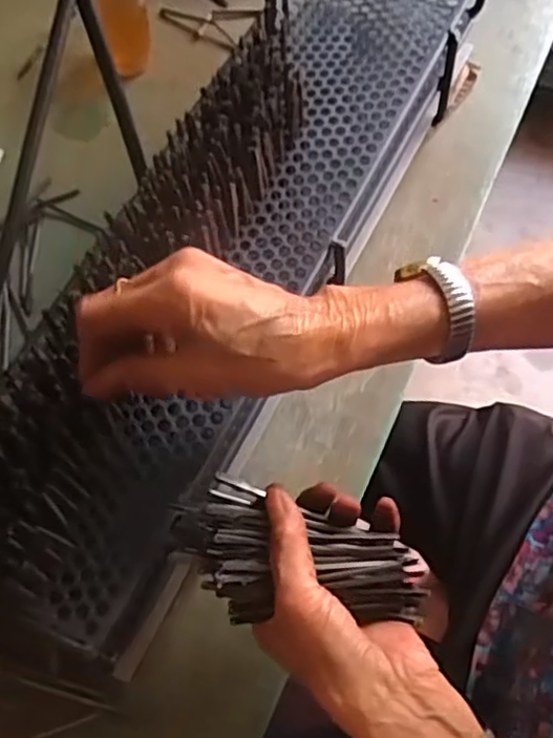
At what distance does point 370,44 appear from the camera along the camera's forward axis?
57.4 cm

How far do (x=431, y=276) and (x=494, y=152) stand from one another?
0.995 ft

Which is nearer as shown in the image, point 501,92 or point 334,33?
point 334,33

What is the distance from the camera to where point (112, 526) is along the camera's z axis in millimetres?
383

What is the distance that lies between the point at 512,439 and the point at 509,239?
937 mm

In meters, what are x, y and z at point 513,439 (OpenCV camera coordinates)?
(0.199, 0.062, 0.567)

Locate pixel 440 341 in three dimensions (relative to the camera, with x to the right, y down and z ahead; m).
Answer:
(0.088, -0.012, 0.369)

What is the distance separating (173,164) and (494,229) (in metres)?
1.066

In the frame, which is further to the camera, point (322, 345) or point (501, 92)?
point (501, 92)

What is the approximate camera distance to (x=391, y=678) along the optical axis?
292 mm

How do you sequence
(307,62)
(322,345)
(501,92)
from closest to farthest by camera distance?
(322,345) → (307,62) → (501,92)

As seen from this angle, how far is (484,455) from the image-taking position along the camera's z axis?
1.859ft

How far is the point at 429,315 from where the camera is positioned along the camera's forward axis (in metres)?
0.361

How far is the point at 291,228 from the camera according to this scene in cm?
48.7

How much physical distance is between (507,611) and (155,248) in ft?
1.135

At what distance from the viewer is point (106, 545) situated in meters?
0.377

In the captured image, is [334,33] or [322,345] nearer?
[322,345]

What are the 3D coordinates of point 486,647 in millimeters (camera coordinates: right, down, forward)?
(150, 199, 458)

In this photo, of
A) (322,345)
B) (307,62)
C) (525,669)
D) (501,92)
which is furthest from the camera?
(501,92)

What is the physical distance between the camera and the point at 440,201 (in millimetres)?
611

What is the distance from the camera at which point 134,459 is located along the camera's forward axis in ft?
1.327

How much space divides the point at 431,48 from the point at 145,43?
29.2 cm

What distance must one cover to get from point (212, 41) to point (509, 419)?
1.536ft
